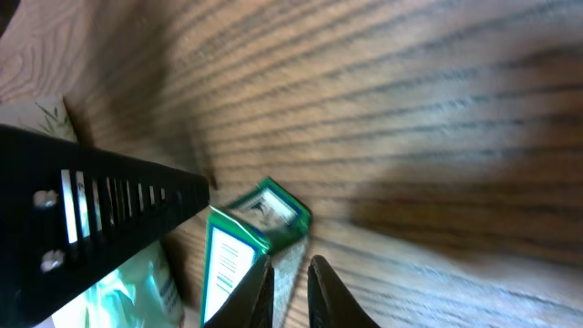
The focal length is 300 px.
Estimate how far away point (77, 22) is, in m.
0.193
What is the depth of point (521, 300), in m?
0.082
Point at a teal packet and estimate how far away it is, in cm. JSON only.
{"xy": [258, 227], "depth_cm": 10.6}
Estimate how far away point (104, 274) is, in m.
0.108
